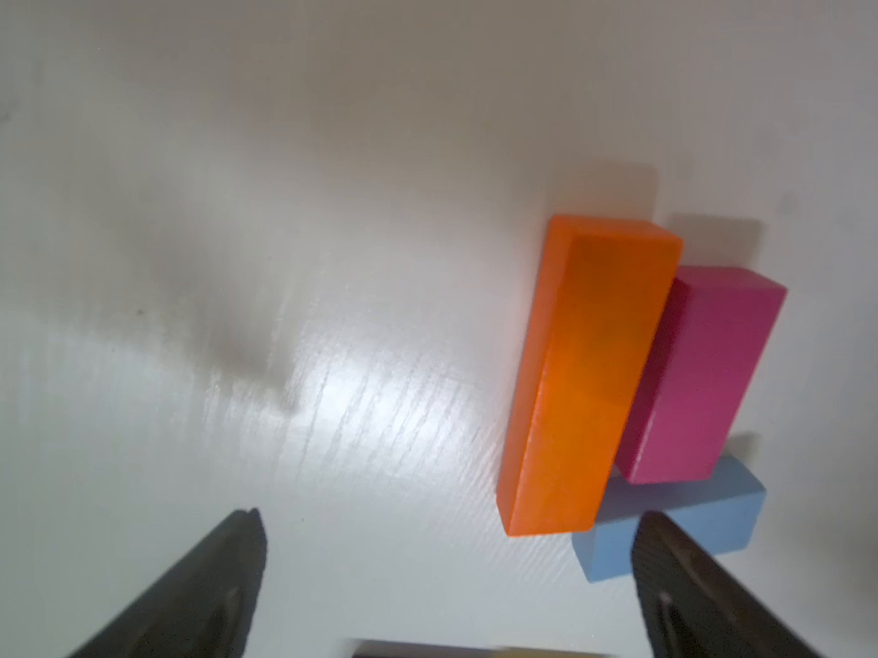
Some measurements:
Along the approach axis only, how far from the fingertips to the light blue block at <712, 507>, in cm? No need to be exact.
3 cm.
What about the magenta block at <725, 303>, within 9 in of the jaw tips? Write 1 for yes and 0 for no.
1
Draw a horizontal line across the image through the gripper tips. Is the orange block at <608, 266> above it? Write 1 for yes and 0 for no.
1.
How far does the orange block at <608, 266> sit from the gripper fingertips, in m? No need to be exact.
0.07 m.
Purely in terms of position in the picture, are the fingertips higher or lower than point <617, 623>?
Higher.
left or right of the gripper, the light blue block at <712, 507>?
Right.
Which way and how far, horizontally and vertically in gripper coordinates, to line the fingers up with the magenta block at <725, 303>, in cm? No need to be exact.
Right by 7 cm, up by 4 cm.
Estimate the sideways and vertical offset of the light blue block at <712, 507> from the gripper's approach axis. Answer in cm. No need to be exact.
Right by 9 cm, down by 4 cm.
